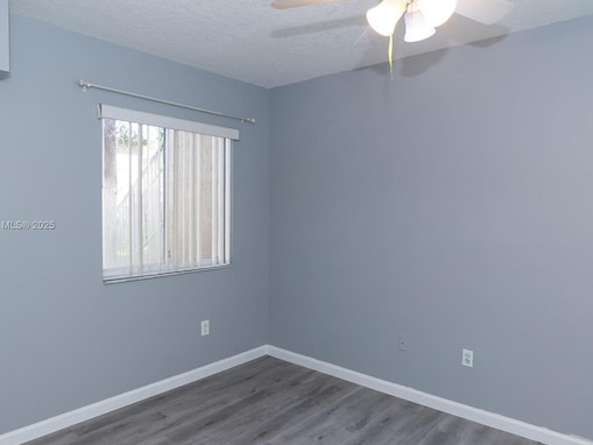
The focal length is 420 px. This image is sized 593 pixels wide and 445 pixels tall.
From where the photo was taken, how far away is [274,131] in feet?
12.7

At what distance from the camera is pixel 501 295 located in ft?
8.90

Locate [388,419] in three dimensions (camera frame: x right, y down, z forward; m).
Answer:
(0.61, 1.31, 2.79)

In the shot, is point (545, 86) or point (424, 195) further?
point (424, 195)

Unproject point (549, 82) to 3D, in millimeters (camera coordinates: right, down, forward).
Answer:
(1477, -822, 2532)

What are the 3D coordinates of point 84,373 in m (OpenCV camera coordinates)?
(-1.37, 0.97, 2.64)

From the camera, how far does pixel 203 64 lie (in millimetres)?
3167

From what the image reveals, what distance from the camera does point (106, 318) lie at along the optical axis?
9.03 ft

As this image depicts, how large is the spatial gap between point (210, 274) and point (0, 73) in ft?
6.41

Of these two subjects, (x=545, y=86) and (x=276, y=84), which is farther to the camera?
(x=276, y=84)

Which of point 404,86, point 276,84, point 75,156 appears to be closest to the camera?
point 75,156

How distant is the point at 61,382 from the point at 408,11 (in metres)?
2.77

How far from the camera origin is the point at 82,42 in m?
2.57

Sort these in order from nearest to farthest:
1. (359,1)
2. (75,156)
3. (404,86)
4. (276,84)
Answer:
(359,1) → (75,156) → (404,86) → (276,84)

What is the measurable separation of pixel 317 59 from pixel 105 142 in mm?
1611

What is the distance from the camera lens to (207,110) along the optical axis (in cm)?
332

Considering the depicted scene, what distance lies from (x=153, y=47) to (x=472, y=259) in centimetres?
256

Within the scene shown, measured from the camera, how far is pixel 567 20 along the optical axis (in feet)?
8.08

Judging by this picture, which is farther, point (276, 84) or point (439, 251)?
point (276, 84)

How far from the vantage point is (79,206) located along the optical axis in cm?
259

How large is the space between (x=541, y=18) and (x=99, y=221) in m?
2.90

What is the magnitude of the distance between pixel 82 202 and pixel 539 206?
2.81 m

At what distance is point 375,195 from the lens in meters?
3.26
